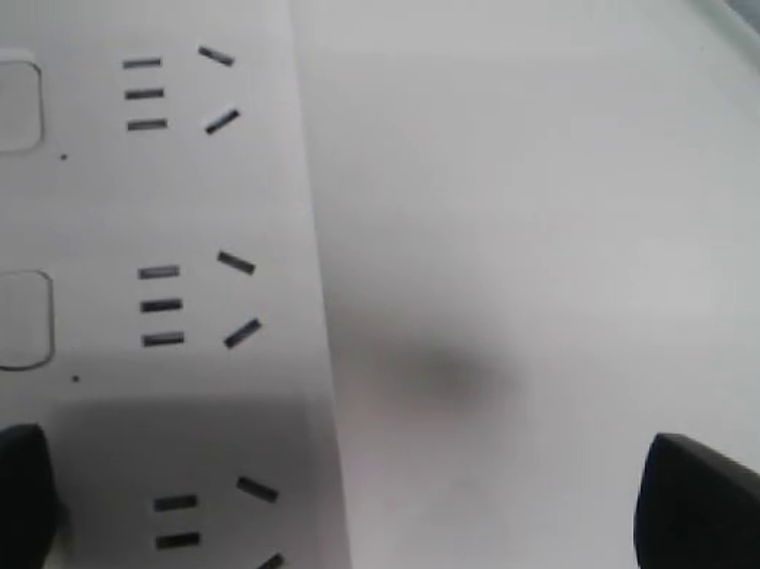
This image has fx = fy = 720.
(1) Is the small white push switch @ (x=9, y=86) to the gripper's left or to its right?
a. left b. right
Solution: a.
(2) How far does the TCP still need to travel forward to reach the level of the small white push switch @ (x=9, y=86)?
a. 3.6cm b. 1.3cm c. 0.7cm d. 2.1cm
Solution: a.
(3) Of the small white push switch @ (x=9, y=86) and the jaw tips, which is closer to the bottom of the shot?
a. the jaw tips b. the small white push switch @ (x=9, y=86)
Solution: a.
